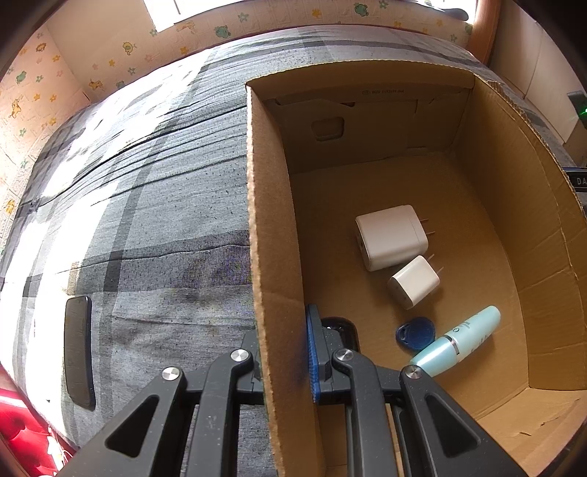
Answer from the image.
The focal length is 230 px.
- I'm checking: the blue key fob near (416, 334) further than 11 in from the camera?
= nope
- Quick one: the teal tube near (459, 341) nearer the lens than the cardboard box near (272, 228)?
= nope
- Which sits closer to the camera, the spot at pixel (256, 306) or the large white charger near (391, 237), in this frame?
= spot at pixel (256, 306)
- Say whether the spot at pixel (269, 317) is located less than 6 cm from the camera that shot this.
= nope
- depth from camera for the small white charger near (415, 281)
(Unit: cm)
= 14.1
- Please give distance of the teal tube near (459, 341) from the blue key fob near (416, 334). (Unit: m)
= 0.036
